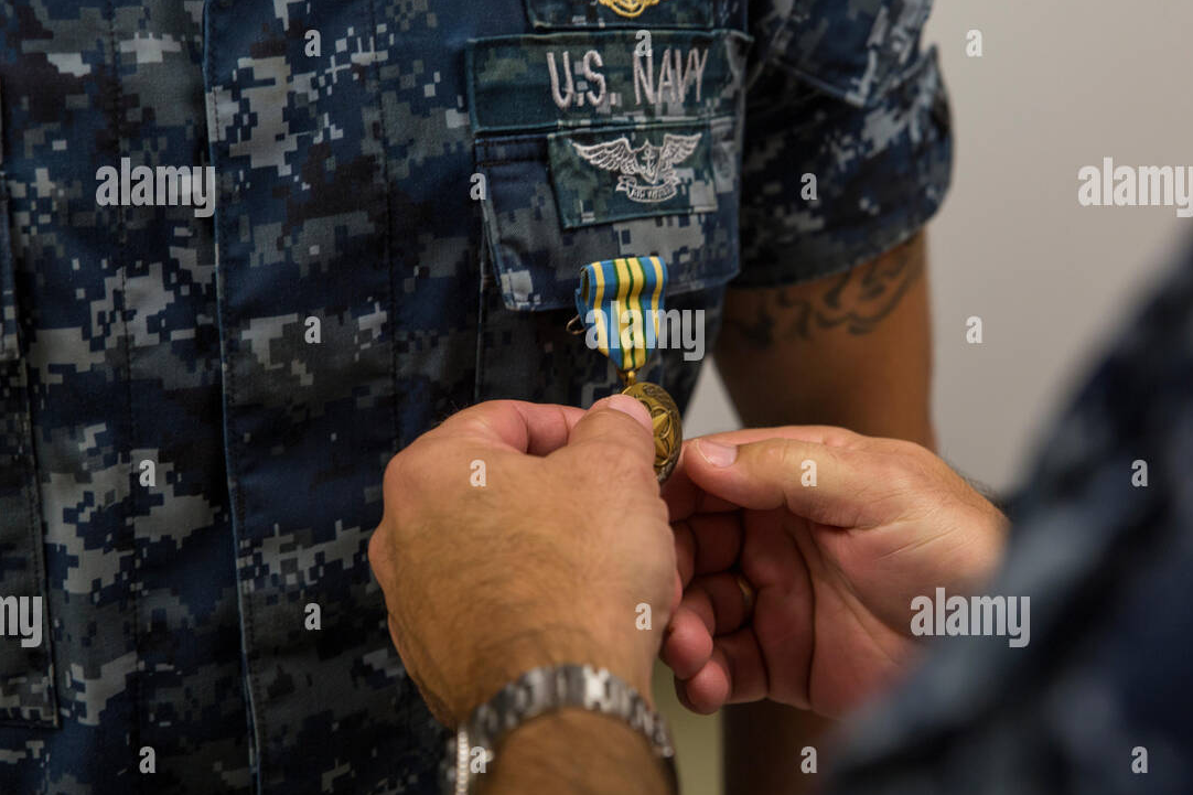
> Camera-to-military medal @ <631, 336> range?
~21.8 inches
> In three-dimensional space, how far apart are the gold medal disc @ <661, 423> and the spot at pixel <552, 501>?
~4.1 inches
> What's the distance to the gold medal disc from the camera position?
~19.9 inches
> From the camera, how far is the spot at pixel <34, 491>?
~19.7 inches
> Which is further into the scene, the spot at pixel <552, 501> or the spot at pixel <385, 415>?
the spot at pixel <385, 415>
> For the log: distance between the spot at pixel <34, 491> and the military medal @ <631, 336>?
~8.9 inches
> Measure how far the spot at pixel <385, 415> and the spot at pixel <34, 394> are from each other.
~4.8 inches
